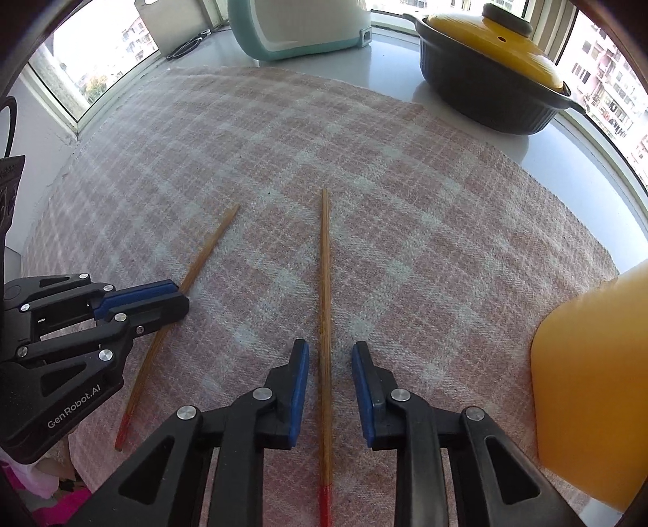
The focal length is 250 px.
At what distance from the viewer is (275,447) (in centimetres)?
6.5

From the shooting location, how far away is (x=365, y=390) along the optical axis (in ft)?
0.280

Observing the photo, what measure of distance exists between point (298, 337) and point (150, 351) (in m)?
0.107

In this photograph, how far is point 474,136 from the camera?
15.8 cm

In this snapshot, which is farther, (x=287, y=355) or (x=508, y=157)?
(x=508, y=157)

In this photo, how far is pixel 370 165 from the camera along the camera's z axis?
154mm

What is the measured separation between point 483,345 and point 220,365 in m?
0.151

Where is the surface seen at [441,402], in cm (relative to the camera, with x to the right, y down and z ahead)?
(6.2, 6.5, 11.3)

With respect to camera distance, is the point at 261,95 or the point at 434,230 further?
the point at 261,95

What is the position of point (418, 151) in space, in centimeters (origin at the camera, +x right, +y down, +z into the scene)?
(6.7, -9.5, 15.5)

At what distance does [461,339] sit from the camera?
121 mm

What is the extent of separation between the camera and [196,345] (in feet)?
0.437

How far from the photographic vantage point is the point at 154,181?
175 millimetres

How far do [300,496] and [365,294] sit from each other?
0.126 meters

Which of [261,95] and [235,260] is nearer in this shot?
[235,260]

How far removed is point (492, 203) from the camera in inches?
5.51

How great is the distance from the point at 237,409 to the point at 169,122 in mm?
302

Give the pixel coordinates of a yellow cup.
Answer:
(591, 384)
